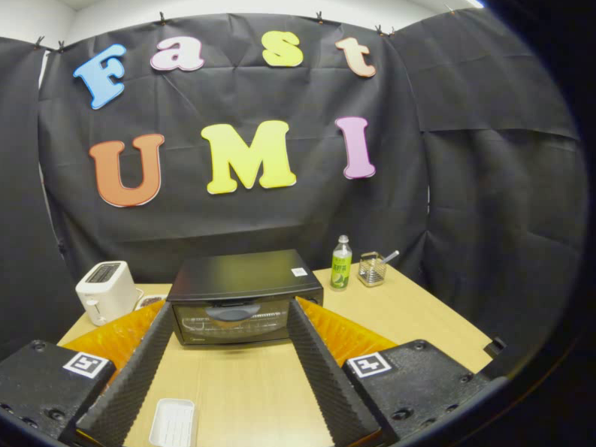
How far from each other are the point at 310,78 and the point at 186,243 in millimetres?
930

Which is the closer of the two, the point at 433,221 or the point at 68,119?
the point at 68,119

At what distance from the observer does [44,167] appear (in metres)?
0.55

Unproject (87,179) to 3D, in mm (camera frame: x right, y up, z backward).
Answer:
(-814, 193, -669)

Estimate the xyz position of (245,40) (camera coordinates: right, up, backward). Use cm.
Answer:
(-14.8, 87.4, -71.2)

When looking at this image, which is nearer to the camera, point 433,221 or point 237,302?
point 237,302

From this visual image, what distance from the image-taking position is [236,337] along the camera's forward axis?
19.17 inches

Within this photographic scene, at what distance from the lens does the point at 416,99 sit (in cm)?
89.5

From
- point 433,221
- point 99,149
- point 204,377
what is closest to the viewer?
point 204,377

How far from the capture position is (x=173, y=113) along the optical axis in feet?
2.41

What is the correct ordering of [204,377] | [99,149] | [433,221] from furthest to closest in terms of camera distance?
[433,221] > [99,149] > [204,377]

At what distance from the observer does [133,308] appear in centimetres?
57.8

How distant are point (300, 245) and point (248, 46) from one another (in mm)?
989

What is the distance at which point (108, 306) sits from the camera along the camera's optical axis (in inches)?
18.07

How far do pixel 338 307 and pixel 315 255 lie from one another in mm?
378

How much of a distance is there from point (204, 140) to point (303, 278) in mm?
671

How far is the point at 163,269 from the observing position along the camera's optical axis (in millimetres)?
848

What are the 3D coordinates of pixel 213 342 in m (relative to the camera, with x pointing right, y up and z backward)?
(-0.178, -0.331, -0.482)

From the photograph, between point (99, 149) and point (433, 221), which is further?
point (433, 221)

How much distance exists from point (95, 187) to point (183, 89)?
579 mm

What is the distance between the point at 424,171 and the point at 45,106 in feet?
5.85

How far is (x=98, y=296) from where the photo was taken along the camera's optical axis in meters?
0.44

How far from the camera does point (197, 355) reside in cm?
46.2
